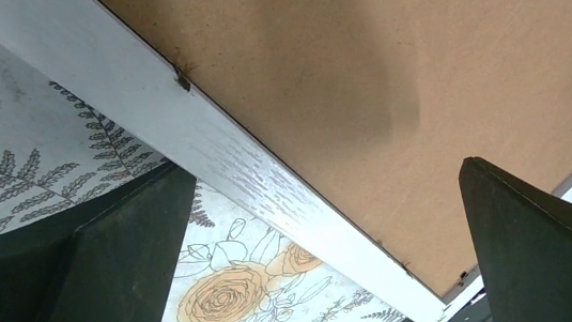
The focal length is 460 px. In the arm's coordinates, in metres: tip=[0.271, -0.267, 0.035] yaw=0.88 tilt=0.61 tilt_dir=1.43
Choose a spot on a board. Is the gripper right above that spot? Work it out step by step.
Board: pixel (479, 3)
Spot straight below the gripper: (311, 142)
Gap right in the image ≈ 0.066 m
Gap up in the image ≈ 0.039 m
Image right, in the arm's axes = (cos(yaw), sin(yaw)) = (cos(0.88), sin(0.88)) = (0.637, 0.771)
Image up, in the arm's axes = (-sin(yaw), cos(yaw)) = (-0.771, 0.637)
Move = gap right × image right + gap up × image up = 0.066 × (0.637, 0.771) + 0.039 × (-0.771, 0.637) = (0.012, 0.076) m
New position = tip + move = (0.271, -0.267) + (0.012, 0.076) = (0.283, -0.191) m
Distance to move = √(0.012² + 0.076²) = 0.077 m
Lined up (within 0.02 m)? 0.077 ≥ 0.02, so no
